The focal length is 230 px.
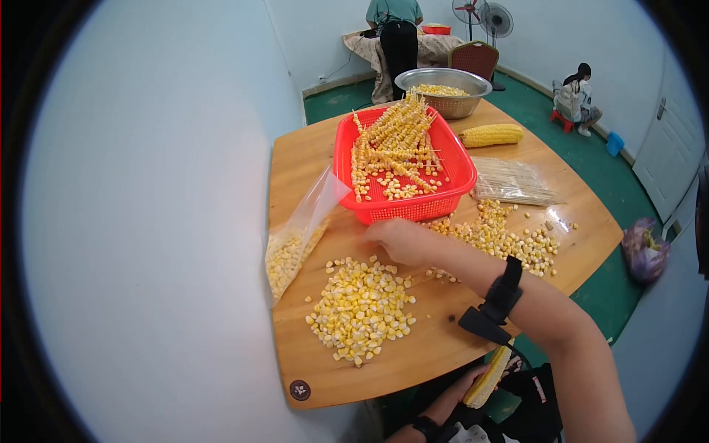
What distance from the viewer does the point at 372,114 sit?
1.721 feet

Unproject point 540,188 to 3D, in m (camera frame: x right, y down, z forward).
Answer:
(0.360, -0.073, 0.376)

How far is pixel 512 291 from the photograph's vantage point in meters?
0.205

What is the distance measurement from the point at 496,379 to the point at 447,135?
549 millimetres

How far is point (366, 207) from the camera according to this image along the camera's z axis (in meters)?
0.352

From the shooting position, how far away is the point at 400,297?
31.8cm

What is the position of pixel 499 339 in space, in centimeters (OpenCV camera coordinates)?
(16.1, 14.4, 22.1)

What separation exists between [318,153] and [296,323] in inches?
18.09

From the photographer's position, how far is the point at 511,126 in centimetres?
47.4

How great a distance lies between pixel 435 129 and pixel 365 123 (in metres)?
0.171

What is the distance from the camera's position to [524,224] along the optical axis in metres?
0.365

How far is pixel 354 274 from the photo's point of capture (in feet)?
1.141

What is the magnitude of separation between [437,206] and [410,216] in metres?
0.054

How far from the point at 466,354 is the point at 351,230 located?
0.301 metres

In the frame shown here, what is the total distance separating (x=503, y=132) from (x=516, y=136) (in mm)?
51

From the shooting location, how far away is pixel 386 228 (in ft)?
1.014

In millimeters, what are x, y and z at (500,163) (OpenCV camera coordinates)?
(294, -135, 436)

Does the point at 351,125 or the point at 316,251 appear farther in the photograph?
the point at 351,125

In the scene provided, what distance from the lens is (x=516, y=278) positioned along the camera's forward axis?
8.43 inches
